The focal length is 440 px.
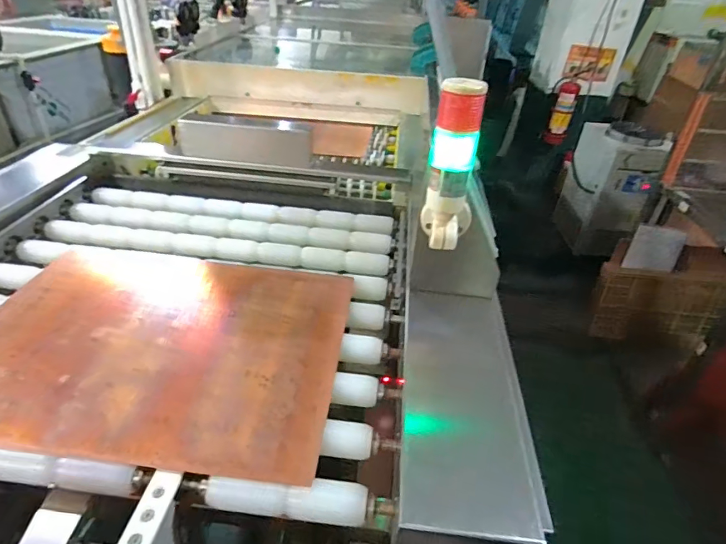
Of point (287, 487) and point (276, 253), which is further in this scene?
point (276, 253)

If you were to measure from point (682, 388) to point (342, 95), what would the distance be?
157.8cm

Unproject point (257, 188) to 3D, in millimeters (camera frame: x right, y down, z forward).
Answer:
(-271, -214, 1127)

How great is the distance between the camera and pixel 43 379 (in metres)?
0.594

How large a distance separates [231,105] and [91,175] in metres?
0.684

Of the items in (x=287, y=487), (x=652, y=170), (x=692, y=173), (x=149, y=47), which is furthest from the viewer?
(x=652, y=170)

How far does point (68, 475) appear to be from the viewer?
19.71 inches

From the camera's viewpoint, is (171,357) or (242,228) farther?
(242,228)

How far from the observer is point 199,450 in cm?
52.4

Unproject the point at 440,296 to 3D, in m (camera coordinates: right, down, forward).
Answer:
(0.127, 0.040, 0.715)

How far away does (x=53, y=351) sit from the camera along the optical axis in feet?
2.091

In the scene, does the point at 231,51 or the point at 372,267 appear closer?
the point at 372,267

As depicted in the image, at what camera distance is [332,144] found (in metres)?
1.424

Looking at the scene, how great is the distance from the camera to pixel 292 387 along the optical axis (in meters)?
0.603

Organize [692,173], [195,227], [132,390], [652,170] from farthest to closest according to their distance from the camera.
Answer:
1. [652,170]
2. [692,173]
3. [195,227]
4. [132,390]

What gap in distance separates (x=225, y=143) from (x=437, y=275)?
0.634 m

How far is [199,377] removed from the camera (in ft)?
2.013

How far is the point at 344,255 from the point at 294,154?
0.321m

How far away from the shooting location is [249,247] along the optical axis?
2.988ft

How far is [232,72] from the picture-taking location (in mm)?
1584

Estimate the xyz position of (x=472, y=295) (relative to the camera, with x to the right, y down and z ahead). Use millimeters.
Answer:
(175, 37, 697)

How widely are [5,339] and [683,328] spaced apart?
90.69 inches

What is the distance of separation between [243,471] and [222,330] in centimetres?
24.5
